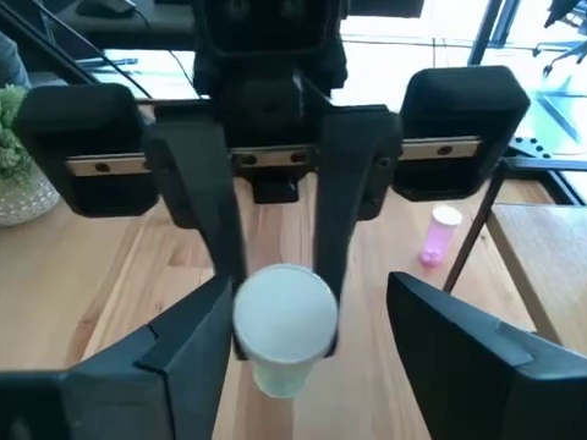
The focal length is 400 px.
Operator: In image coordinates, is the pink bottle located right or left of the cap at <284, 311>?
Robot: right
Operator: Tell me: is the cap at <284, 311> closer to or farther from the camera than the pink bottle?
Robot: closer
